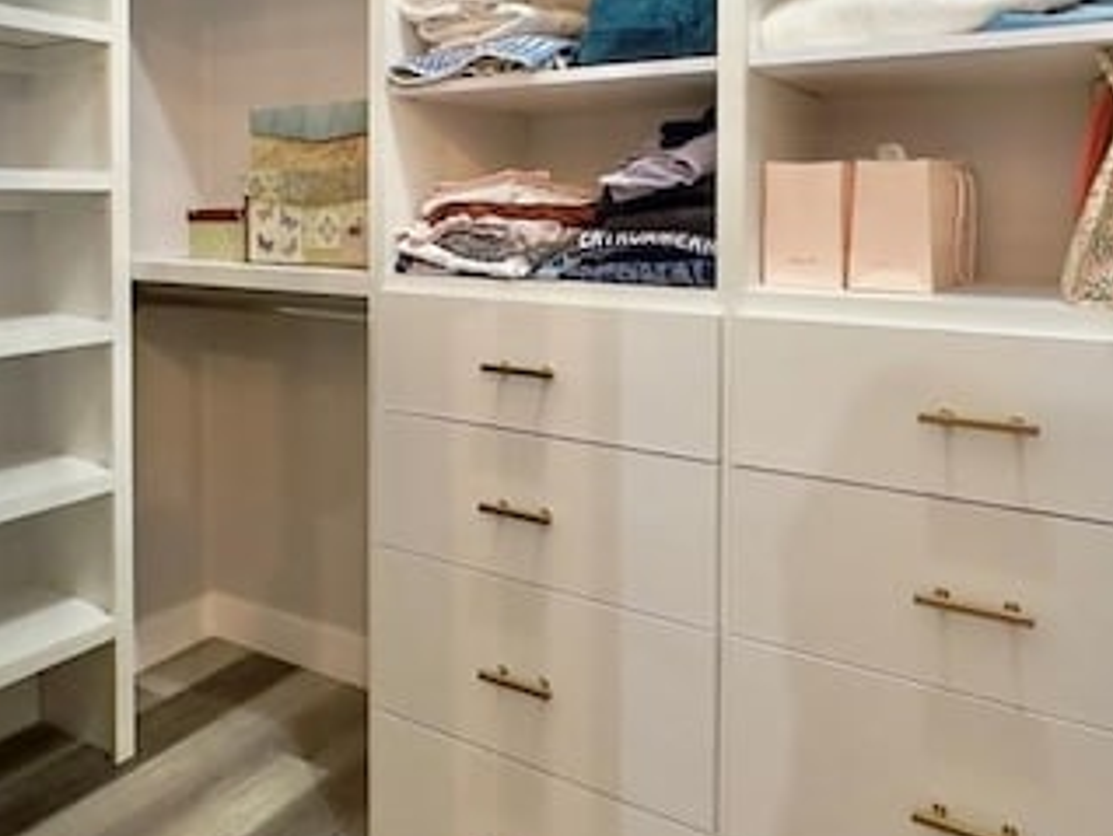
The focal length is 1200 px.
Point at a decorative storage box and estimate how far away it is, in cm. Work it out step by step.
Location: (309, 183)
Edges: (306, 264), (313, 106)
Apparent size = √((313 − 306)² + (264 − 106)²) = 158 px
Actual size ≈ 25.8 cm
Distance from the camera = focal length × actual size / apparent size = 1200 × 25.8 / 158 = 195.9 cm
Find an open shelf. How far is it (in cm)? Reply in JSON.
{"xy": [1030, 316], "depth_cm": 129.9}
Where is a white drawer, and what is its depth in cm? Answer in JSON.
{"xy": [1058, 393], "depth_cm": 127.2}
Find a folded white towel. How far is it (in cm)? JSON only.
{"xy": [908, 8], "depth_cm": 140.7}
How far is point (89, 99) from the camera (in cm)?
199.2
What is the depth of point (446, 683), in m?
1.670
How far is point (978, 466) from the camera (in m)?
1.314
